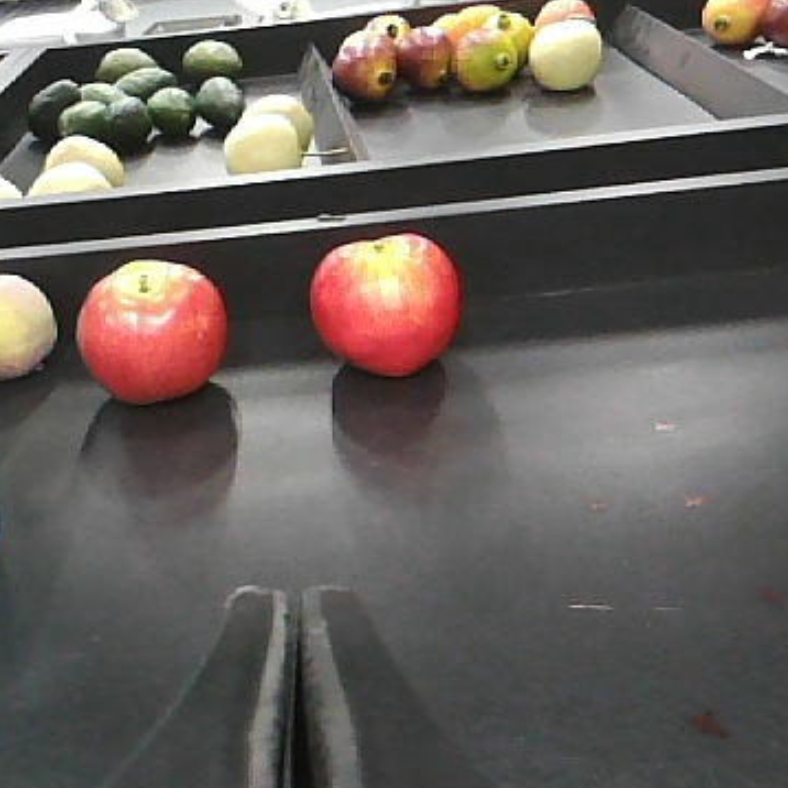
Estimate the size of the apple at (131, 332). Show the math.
True size ≈ 9.7 cm
Edges: (75, 332), (225, 332)
Size in pixels = 225 - 75 = 150 px
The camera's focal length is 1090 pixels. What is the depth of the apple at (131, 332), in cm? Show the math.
Distance from the camera = focal length × true size / size in pixels = 1090 × 9.7 / 150 = 70.5 cm
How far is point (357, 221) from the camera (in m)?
0.797
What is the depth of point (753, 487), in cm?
57.0
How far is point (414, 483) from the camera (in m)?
0.612
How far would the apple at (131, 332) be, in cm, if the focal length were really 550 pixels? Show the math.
Distance from the camera = focal length × true size / size in pixels = 550 × 9.7 / 150 = 35.6 cm
